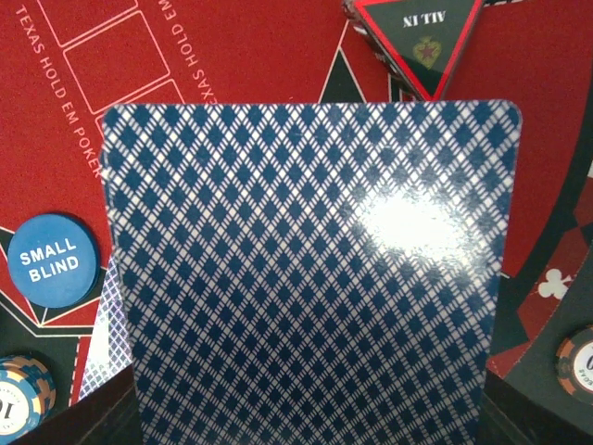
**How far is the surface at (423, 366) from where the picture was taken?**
~6.0 centimeters

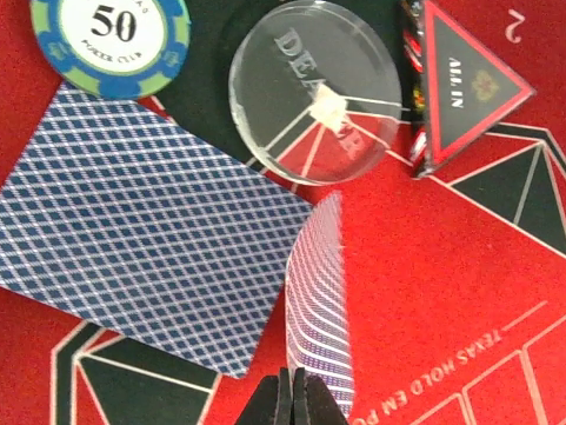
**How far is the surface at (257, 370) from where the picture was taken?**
~14.9 centimeters

